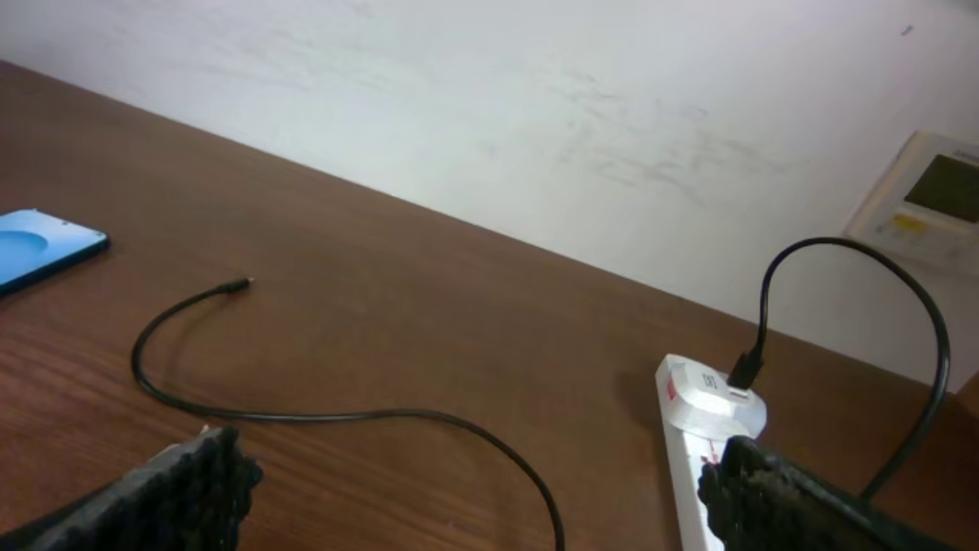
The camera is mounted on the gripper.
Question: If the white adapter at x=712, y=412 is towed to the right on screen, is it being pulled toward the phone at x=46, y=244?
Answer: no

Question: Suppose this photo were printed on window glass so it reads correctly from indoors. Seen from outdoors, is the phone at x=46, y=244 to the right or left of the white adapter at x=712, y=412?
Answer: right

